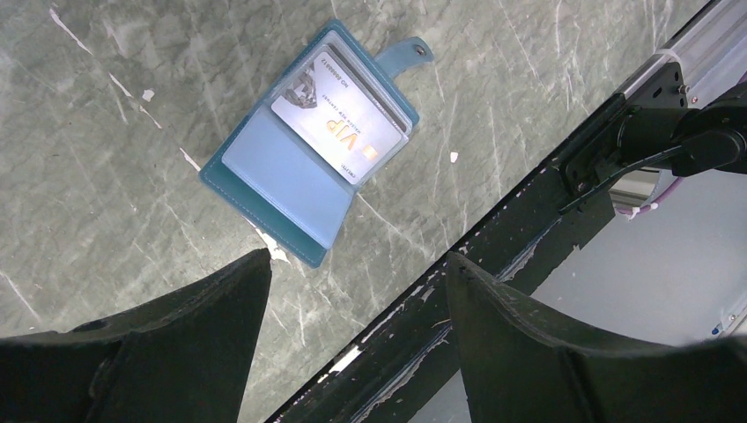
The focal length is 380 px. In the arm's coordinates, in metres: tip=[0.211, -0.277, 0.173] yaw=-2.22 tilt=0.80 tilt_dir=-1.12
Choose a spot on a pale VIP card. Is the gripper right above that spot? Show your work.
Pale VIP card: pixel (322, 105)
Where the gripper would land: (291, 208)
Gap right in the picture ≈ 0.029 m
Gap up in the picture ≈ 0.069 m
Picture right, in the arm's axes = (cos(yaw), sin(yaw)) = (cos(-2.22), sin(-2.22)) = (-0.605, -0.797)
Picture up, in the arm's axes = (-sin(yaw), cos(yaw)) = (0.797, -0.605)
Move = gap right × picture right + gap up × picture up = 0.029 × (-0.605, -0.797) + 0.069 × (0.797, -0.605) = (0.037, -0.065) m
New position = tip + move = (0.211, -0.277) + (0.037, -0.065) = (0.248, -0.342) m
Distance to move = √(0.037² + (-0.065)²) = 0.075 m
Lined up (within 0.02 m)? 0.075 ≥ 0.02, so no
